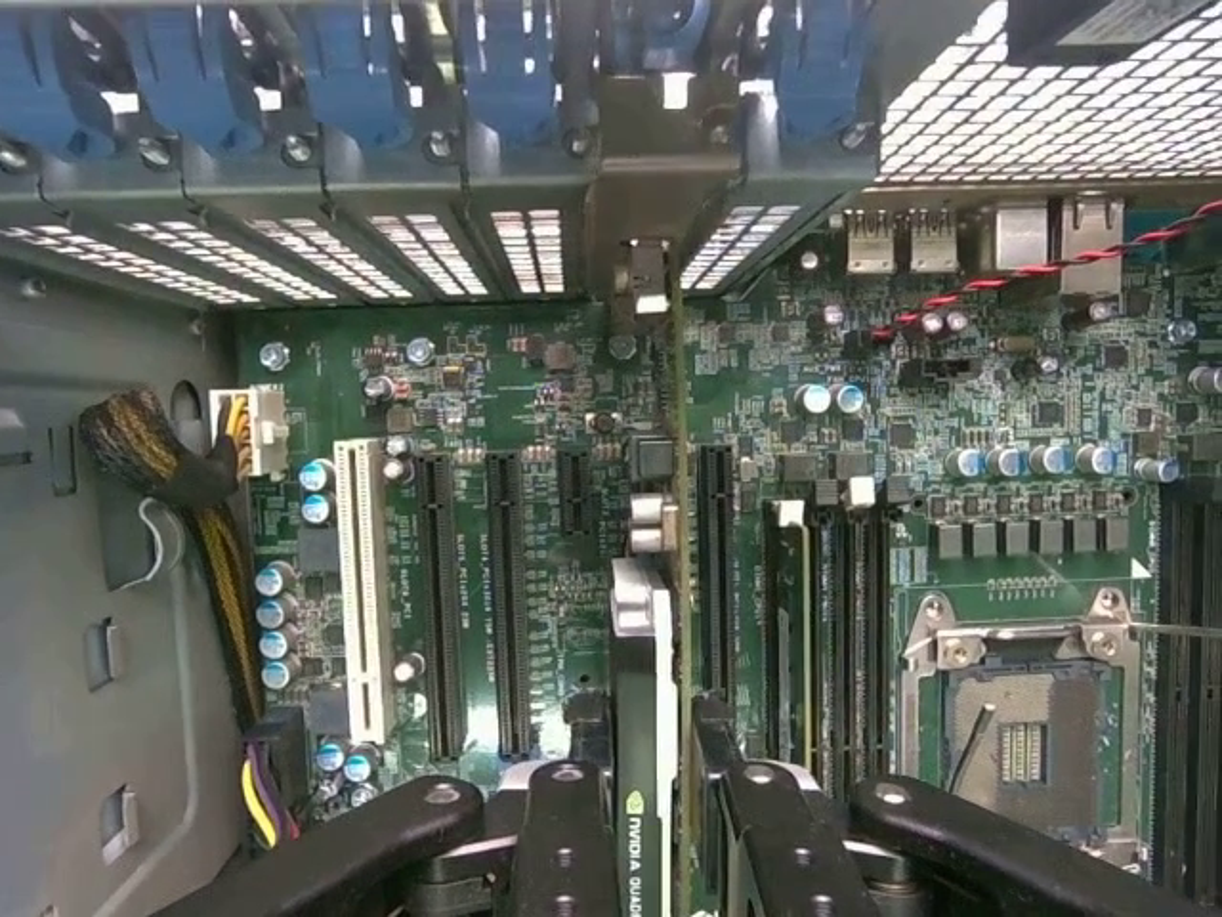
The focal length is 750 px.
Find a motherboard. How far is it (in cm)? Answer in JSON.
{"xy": [919, 514], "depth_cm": 22.7}
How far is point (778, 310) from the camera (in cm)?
22.2
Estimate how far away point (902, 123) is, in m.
0.141
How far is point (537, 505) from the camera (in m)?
0.222
